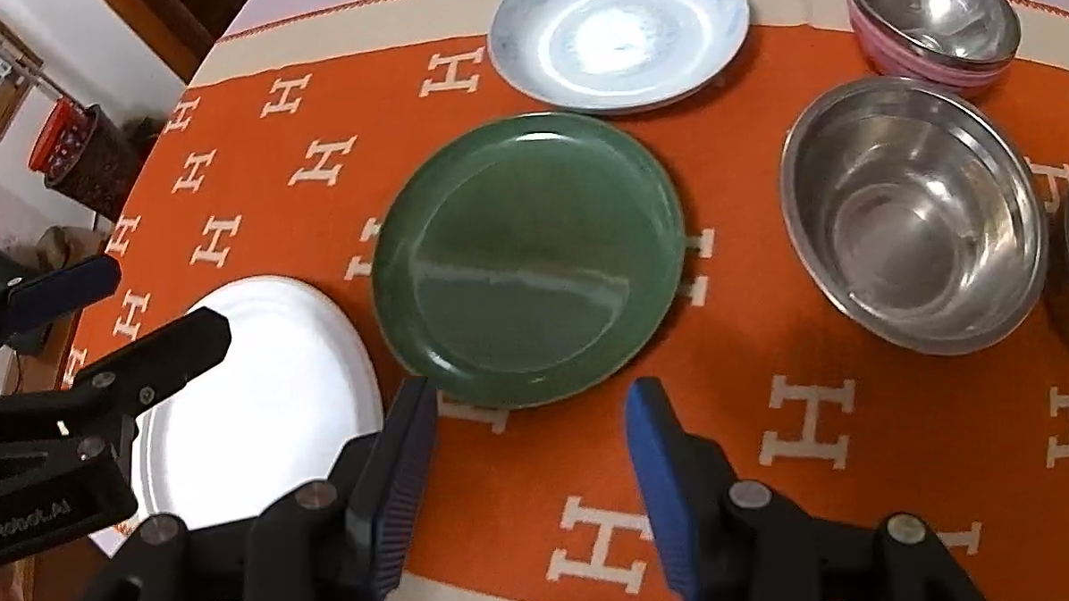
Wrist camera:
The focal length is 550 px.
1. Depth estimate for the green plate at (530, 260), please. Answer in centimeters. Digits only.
30.6
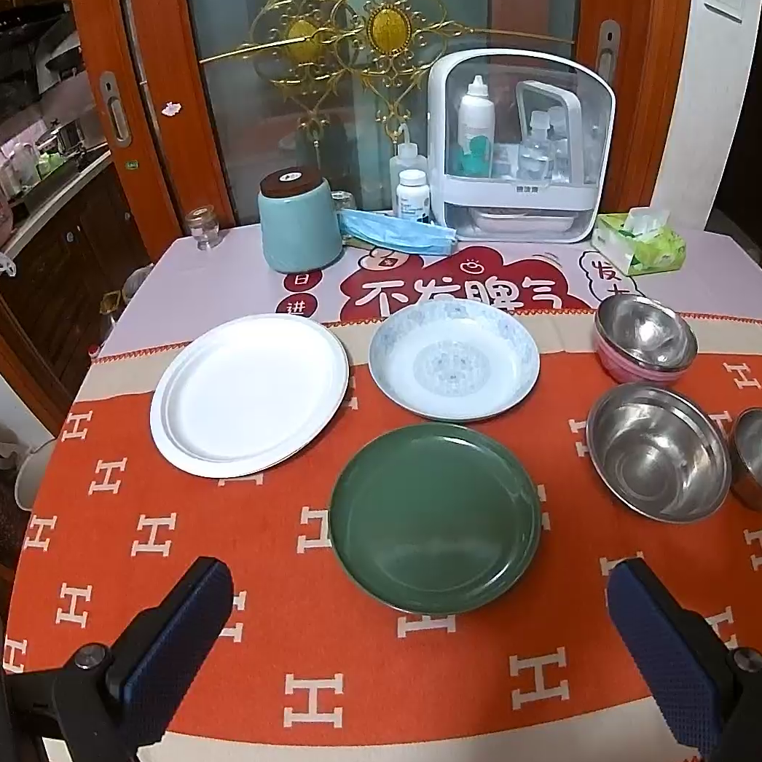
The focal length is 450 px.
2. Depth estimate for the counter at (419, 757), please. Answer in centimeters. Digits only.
26.7
